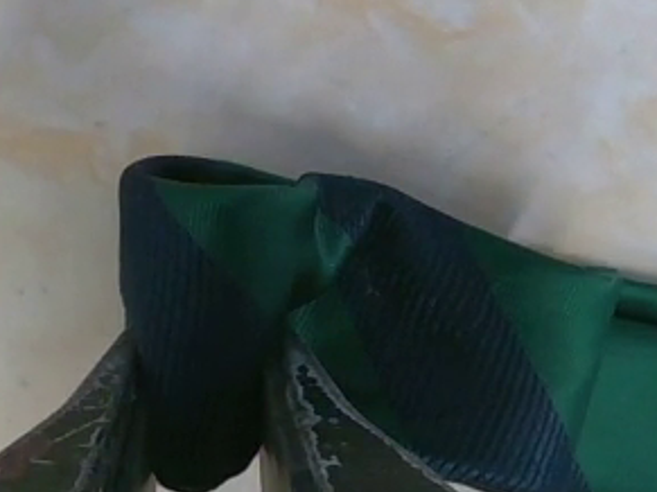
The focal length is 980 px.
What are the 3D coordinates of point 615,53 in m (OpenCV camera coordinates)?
(0.048, -0.032, 0.167)

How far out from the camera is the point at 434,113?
162 millimetres

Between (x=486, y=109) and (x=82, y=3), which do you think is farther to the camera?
(x=486, y=109)

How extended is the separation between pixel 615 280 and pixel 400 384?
4.3cm

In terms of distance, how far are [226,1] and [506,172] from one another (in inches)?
2.20

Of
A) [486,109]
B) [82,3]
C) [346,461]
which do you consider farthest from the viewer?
[486,109]

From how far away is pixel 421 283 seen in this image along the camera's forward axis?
158 mm

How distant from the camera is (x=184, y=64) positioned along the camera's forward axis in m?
0.148

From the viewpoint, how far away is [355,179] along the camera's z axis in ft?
0.514

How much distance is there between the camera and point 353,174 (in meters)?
0.161

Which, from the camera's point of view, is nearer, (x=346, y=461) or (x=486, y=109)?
(x=346, y=461)

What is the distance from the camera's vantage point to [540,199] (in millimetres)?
171

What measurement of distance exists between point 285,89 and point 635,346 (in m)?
0.078

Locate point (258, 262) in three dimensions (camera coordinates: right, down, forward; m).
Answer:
(-0.010, 0.002, 0.129)

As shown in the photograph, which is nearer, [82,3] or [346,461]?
[346,461]

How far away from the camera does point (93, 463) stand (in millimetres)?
91

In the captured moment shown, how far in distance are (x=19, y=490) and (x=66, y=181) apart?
74 mm

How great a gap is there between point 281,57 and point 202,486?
66 mm

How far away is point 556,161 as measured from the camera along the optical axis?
0.170 metres

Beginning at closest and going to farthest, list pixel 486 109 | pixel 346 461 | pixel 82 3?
pixel 346 461 → pixel 82 3 → pixel 486 109

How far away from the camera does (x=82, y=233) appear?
15.2cm

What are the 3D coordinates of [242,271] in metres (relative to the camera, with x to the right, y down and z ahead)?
(-0.011, 0.003, 0.127)

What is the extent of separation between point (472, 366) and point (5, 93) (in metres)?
0.085
